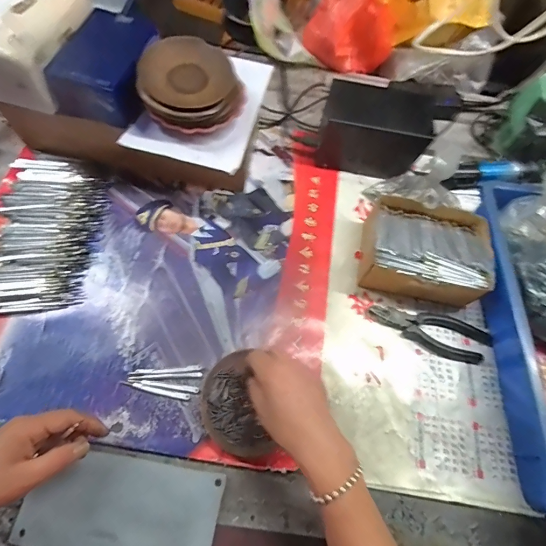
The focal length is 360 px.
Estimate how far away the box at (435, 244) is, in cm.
52.4
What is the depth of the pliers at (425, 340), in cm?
50.1
